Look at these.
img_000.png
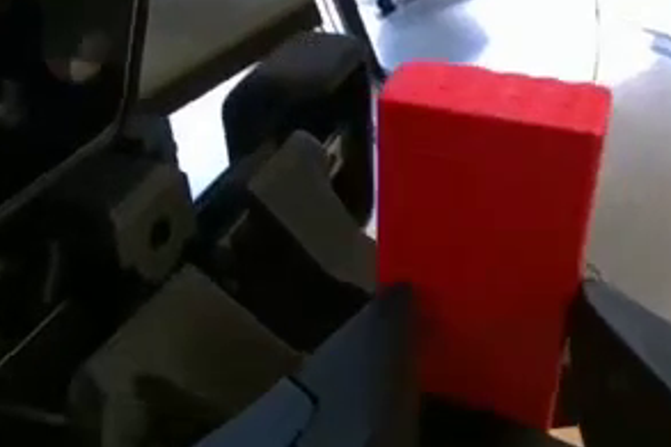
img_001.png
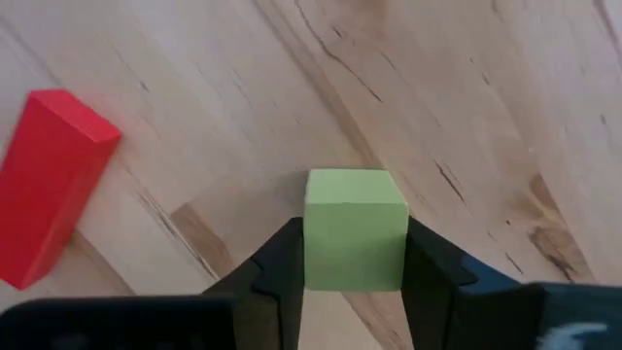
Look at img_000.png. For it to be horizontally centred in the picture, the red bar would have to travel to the left.
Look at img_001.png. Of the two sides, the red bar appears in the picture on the left.
